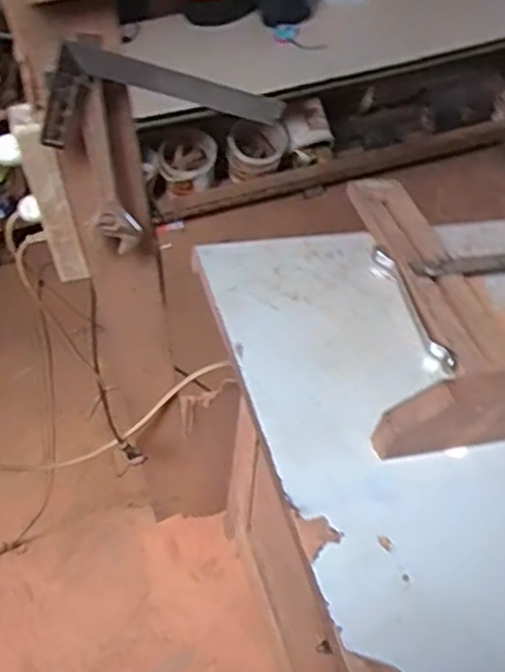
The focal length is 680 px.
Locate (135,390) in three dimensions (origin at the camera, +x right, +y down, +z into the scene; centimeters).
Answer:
(-21.5, 10.1, 123.6)

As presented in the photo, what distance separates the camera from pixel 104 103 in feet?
2.268

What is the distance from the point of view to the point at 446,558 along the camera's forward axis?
63.2 centimetres

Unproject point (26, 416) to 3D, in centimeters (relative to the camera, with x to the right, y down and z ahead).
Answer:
(-63.8, 22.9, 186.7)

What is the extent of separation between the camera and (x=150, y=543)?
4.912 ft

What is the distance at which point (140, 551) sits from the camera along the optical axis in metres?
1.491

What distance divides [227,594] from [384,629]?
87.3cm

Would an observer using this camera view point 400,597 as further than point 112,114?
No

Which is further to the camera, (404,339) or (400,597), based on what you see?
(404,339)

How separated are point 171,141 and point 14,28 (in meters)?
1.582

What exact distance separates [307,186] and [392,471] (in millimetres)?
1747

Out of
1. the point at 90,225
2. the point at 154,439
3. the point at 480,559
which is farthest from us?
the point at 154,439

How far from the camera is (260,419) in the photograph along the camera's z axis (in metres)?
0.709

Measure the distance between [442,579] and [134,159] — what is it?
0.544 m

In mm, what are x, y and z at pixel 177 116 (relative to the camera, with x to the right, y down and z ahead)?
(-191, -551, 1724)

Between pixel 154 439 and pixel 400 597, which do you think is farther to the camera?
pixel 154 439

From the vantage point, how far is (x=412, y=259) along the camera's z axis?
2.936 ft

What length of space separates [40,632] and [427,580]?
105.0 centimetres

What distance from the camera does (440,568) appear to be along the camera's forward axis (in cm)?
62.3

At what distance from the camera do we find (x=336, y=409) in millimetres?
739

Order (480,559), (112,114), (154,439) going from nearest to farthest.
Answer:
(480,559) < (112,114) < (154,439)

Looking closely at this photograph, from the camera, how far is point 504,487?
2.284 ft

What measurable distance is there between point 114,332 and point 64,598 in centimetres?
72.5
